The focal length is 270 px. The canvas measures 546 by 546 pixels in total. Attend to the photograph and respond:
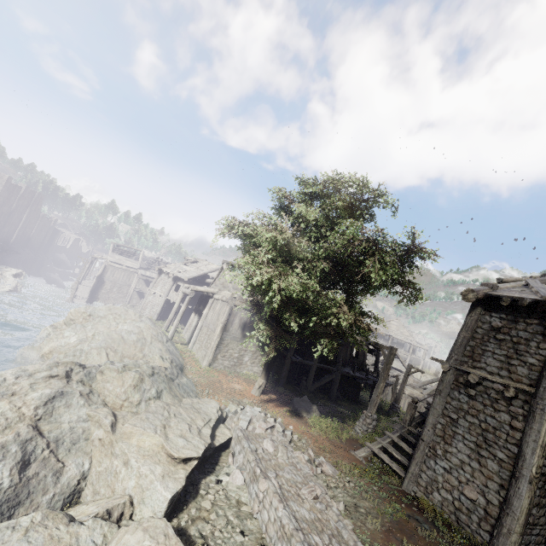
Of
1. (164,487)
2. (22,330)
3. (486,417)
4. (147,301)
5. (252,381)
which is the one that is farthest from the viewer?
(147,301)

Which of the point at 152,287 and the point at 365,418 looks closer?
the point at 365,418

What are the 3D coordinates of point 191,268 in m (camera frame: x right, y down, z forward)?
(-10.36, -0.60, 34.72)

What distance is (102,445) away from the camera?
747 centimetres

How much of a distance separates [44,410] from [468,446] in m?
12.7

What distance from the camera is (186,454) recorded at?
7312 millimetres

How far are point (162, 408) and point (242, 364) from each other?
11.8 m

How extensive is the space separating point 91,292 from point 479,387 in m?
48.4

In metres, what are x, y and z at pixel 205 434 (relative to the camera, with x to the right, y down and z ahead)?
(-2.20, 5.26, 8.88)

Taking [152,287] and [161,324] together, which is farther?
[152,287]

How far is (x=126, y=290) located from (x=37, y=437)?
4262cm

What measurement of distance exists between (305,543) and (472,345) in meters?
8.46

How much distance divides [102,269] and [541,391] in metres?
49.5

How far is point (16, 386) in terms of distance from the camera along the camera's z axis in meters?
7.32

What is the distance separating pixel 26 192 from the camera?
180 ft

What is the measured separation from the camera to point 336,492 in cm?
875

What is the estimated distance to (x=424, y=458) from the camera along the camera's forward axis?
9.66 meters

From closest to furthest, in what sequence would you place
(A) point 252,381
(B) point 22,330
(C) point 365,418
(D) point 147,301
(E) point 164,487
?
(E) point 164,487 → (C) point 365,418 → (A) point 252,381 → (B) point 22,330 → (D) point 147,301

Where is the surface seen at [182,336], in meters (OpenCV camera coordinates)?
(-9.24, 6.52, 28.02)

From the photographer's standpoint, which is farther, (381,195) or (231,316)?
(231,316)

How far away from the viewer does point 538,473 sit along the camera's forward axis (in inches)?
291

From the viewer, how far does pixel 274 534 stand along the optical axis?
20.5 feet

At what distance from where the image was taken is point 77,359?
13008 millimetres
